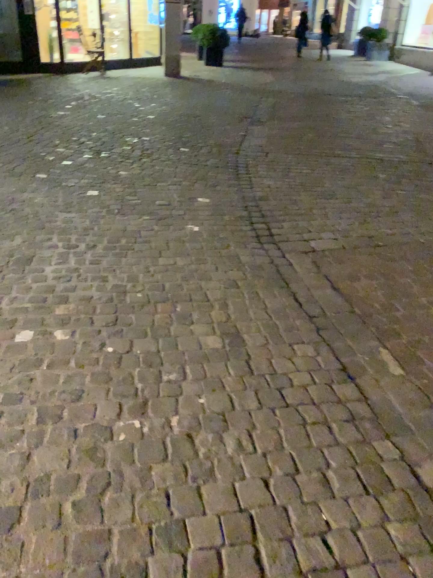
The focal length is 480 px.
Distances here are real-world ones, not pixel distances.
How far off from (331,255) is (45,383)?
191 cm

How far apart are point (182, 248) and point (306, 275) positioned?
2.54 ft

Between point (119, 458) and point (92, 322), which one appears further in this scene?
point (92, 322)

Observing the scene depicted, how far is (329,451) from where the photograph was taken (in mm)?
1650

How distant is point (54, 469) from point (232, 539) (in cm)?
58

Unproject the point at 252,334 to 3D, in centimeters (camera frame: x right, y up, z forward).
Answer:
(17, -24, 223)

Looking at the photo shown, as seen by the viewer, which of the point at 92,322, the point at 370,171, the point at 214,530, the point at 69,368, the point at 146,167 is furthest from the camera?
the point at 370,171

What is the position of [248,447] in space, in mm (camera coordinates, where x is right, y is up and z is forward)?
(111, -561, 1637)

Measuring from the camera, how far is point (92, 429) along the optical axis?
64.5 inches

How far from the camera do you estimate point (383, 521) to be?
56.4 inches

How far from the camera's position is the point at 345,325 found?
2.35 metres

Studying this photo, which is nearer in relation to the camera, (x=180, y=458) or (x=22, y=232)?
(x=180, y=458)

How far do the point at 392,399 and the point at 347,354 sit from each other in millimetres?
298

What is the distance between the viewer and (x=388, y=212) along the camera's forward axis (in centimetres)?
373

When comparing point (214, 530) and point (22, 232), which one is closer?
point (214, 530)

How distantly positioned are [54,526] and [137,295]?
4.11 ft

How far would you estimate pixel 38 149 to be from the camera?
465cm

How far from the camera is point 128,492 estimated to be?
1.44 metres

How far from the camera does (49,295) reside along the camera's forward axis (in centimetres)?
234

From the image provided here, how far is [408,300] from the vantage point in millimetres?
2559

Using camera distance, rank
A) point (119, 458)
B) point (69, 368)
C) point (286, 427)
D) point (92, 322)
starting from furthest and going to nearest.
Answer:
point (92, 322), point (69, 368), point (286, 427), point (119, 458)

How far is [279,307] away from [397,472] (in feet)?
3.38

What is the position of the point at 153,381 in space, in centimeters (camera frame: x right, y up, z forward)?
(-24, -39, 188)
